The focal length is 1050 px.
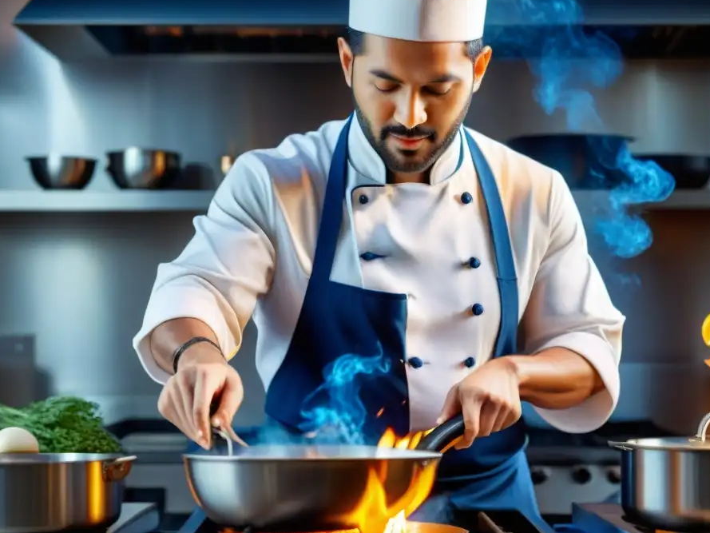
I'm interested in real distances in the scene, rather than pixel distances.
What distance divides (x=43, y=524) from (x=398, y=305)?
0.81m

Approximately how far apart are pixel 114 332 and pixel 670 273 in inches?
68.7

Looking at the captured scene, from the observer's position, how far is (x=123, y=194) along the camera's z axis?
9.73 ft

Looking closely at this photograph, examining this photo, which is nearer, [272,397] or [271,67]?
[272,397]

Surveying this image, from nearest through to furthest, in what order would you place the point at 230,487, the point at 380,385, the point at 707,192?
the point at 230,487 < the point at 380,385 < the point at 707,192

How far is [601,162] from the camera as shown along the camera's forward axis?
3.19 meters

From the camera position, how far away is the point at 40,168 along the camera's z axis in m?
3.01

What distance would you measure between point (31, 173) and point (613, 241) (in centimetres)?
177

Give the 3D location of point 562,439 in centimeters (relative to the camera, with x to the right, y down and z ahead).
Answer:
(60, 50, 306)

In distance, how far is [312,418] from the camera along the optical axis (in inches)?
74.9

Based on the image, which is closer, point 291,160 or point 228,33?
point 291,160

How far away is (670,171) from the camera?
307cm

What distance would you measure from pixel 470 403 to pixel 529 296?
0.60m

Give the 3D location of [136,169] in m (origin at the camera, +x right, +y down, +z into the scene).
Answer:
(-0.62, -0.27, 2.98)

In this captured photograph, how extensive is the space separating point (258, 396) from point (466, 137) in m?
1.42

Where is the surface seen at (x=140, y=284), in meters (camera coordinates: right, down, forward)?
(-0.67, 0.05, 3.29)

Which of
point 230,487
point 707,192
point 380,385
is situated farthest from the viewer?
point 707,192

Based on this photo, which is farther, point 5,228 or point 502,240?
point 5,228

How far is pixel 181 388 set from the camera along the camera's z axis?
1.42m

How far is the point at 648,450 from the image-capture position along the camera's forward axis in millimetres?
1375

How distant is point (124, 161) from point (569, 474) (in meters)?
1.54

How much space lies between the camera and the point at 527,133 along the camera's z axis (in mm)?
3295

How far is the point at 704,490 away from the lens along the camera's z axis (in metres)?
1.35
